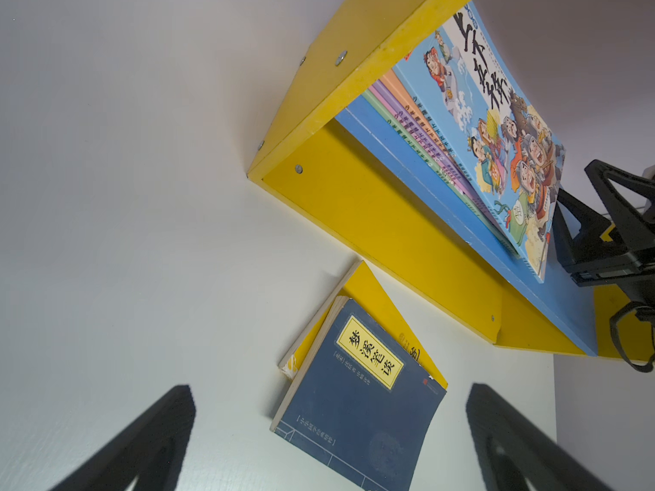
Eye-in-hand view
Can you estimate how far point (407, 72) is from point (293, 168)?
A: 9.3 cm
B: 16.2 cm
B: 16.2 cm
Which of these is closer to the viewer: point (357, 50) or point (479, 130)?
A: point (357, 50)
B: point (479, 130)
A: point (357, 50)
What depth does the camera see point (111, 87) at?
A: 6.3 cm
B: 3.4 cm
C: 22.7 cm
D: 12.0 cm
C: 22.7 cm
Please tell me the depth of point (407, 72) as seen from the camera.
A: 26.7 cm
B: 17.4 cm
B: 17.4 cm
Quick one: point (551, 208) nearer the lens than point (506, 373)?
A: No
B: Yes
B: Yes
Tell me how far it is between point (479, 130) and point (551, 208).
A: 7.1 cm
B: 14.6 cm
B: 14.6 cm
